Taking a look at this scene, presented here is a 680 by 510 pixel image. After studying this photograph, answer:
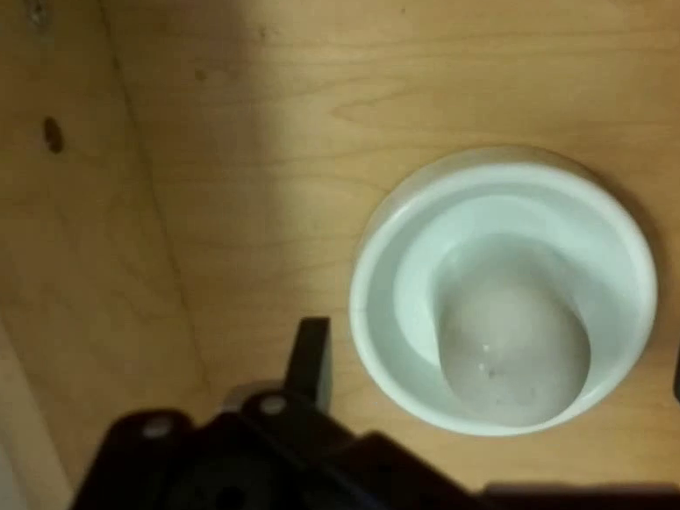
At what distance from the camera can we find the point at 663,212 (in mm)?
217

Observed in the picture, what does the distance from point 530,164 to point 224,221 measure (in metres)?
0.106

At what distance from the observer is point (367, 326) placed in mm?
216

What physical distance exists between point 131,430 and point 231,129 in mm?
130

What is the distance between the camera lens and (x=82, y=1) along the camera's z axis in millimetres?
190

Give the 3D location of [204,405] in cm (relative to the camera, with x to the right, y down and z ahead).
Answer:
(-5.2, 5.8, 25.1)

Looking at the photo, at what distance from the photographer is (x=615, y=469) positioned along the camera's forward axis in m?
0.262

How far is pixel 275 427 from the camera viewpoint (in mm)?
108

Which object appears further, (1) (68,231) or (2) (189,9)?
(2) (189,9)

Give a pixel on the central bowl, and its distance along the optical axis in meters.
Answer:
(416,282), 0.215 meters

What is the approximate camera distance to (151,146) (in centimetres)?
21.9

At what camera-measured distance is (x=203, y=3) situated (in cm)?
20.1

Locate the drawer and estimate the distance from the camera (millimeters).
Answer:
(307,85), 208 millimeters

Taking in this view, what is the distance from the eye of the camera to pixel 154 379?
0.210m

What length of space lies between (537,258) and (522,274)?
11mm

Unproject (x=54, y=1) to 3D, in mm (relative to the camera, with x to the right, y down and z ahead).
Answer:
(-74, -66, 175)

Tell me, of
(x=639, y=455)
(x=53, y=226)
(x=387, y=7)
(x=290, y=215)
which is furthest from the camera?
(x=639, y=455)

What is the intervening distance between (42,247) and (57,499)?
0.060 metres

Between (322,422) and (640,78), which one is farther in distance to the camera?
(640,78)
